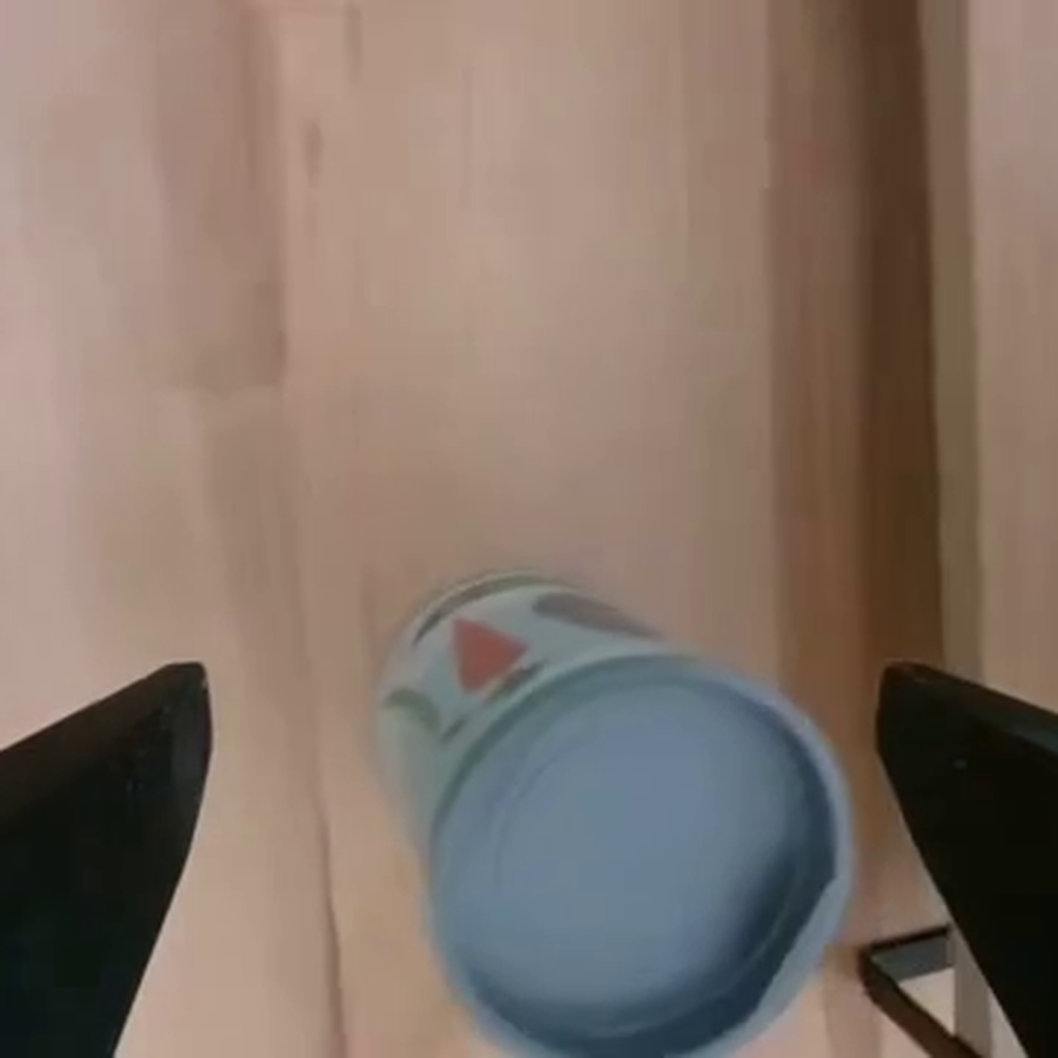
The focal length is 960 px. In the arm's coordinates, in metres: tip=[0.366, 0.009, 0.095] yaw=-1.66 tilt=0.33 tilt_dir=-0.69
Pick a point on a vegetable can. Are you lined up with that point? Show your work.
Vegetable can: pixel (621, 800)
Spot straight below the gripper: (432, 579)
Error right in the picture ≈ 0.016 m
Error up in the picture ≈ -0.021 m
Picture right, in the arm's axes = (cos(yaw), sin(yaw)) = (cos(-1.66), sin(-1.66)) = (-0.089, -0.996)
Picture up, in the arm's axes = (-sin(yaw), cos(yaw)) = (0.996, -0.089)
Move = error right · picture right + error up · picture up = 0.016 · (-0.089, -0.996) + (-0.021) · (0.996, -0.089) = (-0.022, -0.014) m
Goal = tip + move = (0.366, 0.009) + (-0.022, -0.014) = (0.344, -0.005) m
Length of the move = √((-0.022)² + (-0.014)²) = 0.026 m
Lined up (within 0.02 m)? 0.026 ≥ 0.02, so no
